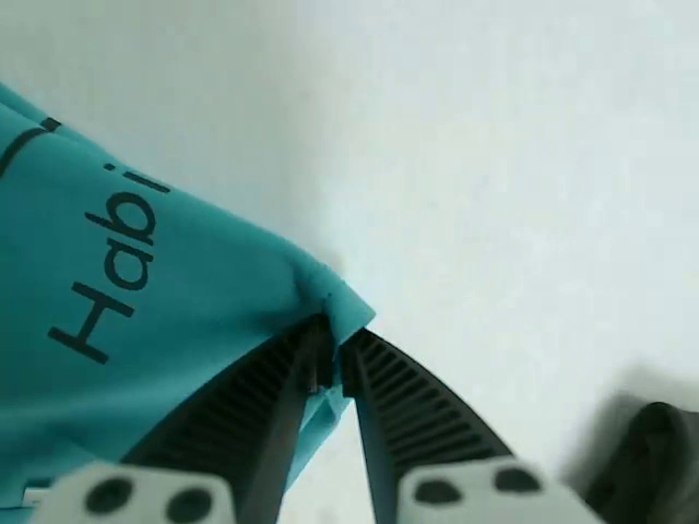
Prompt: Estimate the distance between the camera and the surface at (x=62, y=448). Measure in centimetres.
Response: Close to 14.7 centimeters.

Prompt: Is the surface at (x=153, y=151) nearer to the camera than the surface at (x=466, y=395), or the other way round?
Response: The surface at (x=153, y=151) is closest.

Prompt: In terms of distance to the camera, which is greater: the surface at (x=18, y=254) or the surface at (x=368, y=252)?
Response: The surface at (x=368, y=252) is the more distant one.

Prompt: distance the surface at (x=368, y=252) and the surface at (x=434, y=319)
Measure in centimetres.
Response: approx 3.5 centimeters

Prompt: how far between the surface at (x=153, y=151) and the surface at (x=62, y=448)
Measure in centimetres.
Response: 9.6 centimeters

Prompt: How far away does the surface at (x=434, y=319) sit from the point where this was shot, in centimetres?
Response: Close to 18.3 centimeters.

Prompt: How far does the camera sit from the surface at (x=333, y=170), in centimetres?
Response: Estimated at 17.0 centimeters.

